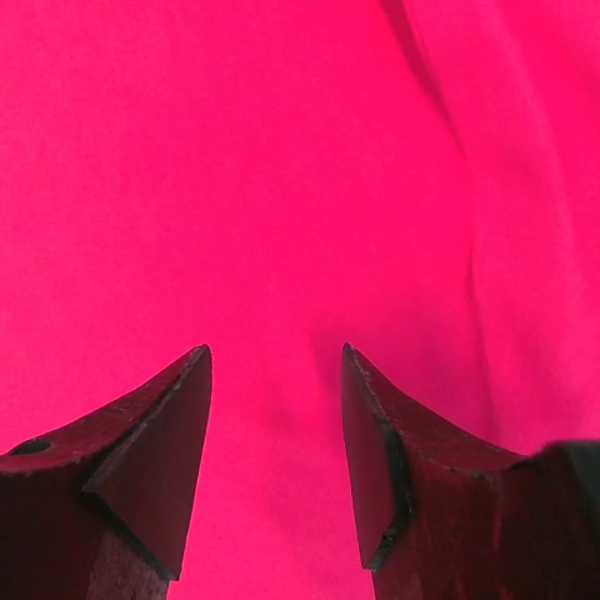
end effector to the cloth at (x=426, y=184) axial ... 7.0 centimeters
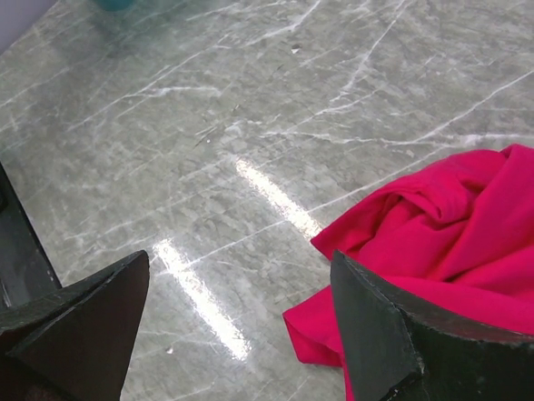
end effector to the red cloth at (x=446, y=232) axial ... 6.8 centimeters
